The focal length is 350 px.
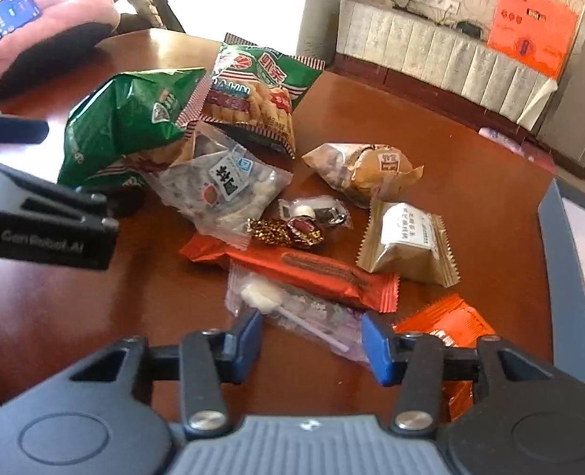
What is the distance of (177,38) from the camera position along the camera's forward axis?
0.622 metres

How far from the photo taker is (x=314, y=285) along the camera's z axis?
0.607 ft

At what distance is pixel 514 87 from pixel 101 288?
1.887 metres

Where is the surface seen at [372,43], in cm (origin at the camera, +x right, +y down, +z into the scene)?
(43.5, -108.6, 171.1)

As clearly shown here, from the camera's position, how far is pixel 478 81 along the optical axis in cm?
149.1

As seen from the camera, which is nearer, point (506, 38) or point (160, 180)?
point (160, 180)

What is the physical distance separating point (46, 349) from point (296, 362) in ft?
0.427

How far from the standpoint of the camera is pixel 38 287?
16.5cm

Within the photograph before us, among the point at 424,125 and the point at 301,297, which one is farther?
the point at 424,125

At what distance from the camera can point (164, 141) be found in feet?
0.611

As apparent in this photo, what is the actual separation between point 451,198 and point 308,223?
0.516 feet

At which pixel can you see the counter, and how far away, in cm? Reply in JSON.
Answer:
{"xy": [69, 302], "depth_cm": 16.3}

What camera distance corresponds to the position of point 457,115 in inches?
66.28

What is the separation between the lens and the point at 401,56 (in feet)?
5.466

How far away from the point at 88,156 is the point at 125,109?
3.9 cm

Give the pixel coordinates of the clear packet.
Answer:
[306, 309]

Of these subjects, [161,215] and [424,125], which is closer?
[161,215]

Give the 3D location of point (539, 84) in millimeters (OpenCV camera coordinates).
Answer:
(1206, -756, 1288)

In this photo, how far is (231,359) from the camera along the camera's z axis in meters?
0.088
